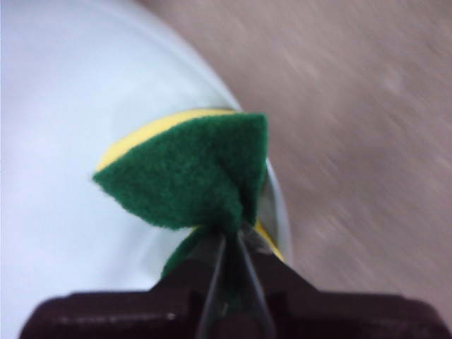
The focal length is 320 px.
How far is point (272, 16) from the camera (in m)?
0.287
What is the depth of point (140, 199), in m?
0.124
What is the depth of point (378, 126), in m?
0.280
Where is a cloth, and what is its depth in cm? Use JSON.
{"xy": [187, 177], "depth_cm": 12.3}
